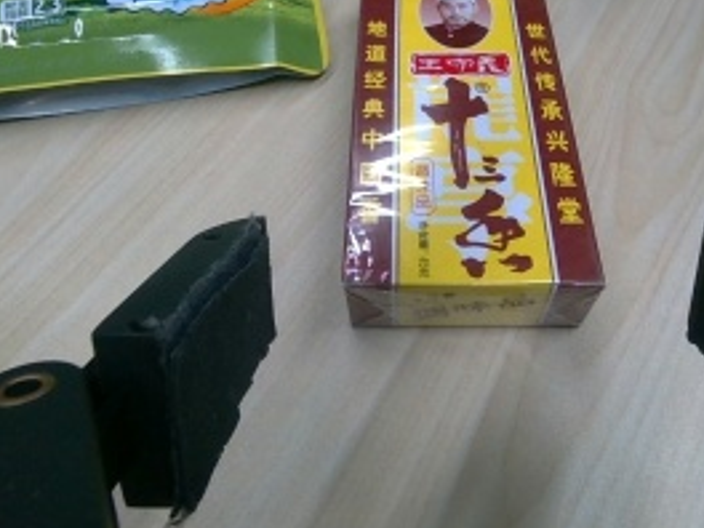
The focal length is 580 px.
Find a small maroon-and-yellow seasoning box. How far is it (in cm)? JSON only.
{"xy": [468, 222], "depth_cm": 13.5}
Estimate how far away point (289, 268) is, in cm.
15.3
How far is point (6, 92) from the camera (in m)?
0.165
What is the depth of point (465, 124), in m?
0.152
